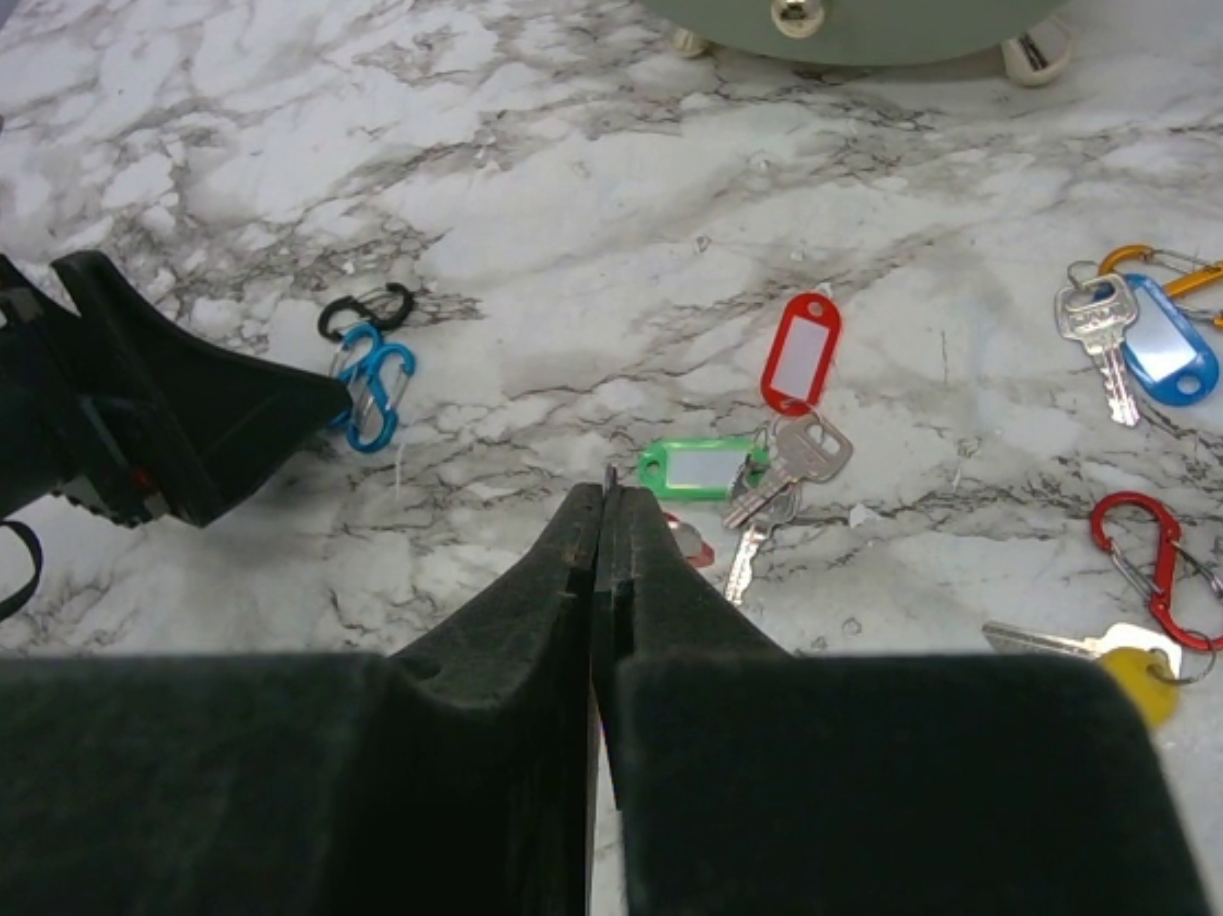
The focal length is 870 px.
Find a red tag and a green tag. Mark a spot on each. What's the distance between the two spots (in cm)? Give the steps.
Red tag: at (807, 336), depth ≈ 32.0 cm
Green tag: at (691, 467), depth ≈ 31.7 cm
Offset across the image ≈ 6.5 cm
Depth offset = 32.0 − 31.7 = 0.3 cm
Straight-line distance = √(offset across the image² + depth offset²) = √(6.5² + 0.3²) = 6.5 cm
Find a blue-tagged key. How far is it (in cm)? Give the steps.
Location: (1173, 362)
Edges: (1128, 365), (1186, 319)
Apparent size = √((1186 − 1128)² + (365 − 319)²) = 74 px
Actual size ≈ 2.2 cm
Distance from the camera = focal length × actual size / apparent size = 870 × 2.2 / 74 = 25.9 cm
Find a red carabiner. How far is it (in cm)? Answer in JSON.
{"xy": [1158, 588], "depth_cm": 25.1}
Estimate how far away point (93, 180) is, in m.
0.544
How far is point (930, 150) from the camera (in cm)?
34.1
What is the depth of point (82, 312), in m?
0.277
